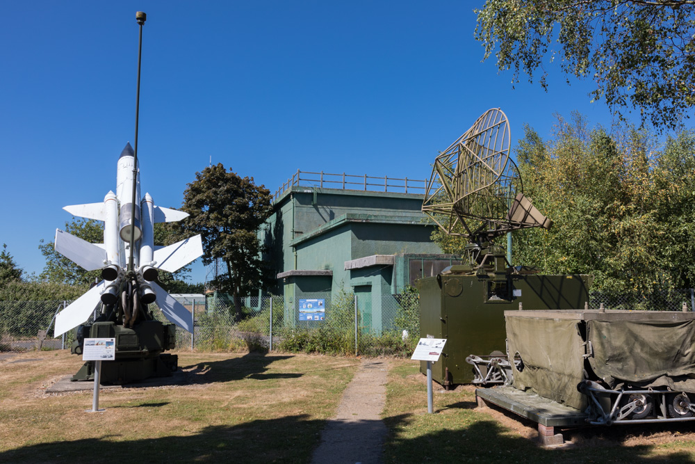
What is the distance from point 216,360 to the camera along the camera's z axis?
17656mm

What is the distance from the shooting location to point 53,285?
29344 mm

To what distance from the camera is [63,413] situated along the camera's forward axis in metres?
9.78

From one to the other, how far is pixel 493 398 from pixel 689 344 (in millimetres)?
2960

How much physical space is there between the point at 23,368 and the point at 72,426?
9.48 metres

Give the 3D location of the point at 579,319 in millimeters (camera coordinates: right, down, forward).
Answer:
(3178, 1197, 7027)

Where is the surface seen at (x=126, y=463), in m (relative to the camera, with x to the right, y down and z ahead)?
(-2.83, 2.97, 6.59)

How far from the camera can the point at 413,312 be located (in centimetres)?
1738

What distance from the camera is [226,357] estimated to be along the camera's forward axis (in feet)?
60.7

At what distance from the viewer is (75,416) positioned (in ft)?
31.3

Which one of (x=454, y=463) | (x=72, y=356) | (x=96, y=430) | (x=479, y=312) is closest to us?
(x=454, y=463)

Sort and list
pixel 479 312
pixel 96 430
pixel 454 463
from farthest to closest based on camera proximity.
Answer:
pixel 479 312
pixel 96 430
pixel 454 463

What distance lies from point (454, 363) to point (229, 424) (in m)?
4.74

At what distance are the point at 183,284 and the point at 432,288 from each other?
5410 cm

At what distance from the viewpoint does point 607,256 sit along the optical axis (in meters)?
14.2

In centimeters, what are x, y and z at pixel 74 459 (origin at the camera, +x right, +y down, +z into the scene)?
(-360, 300, 678)

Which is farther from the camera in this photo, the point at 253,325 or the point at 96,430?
the point at 253,325

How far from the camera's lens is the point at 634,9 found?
11961 mm

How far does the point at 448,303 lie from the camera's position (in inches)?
422

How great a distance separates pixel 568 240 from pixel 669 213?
3.11 metres

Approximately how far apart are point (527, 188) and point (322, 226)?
10.6 meters

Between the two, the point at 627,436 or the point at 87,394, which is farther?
the point at 87,394

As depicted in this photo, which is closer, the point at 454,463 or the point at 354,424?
the point at 454,463
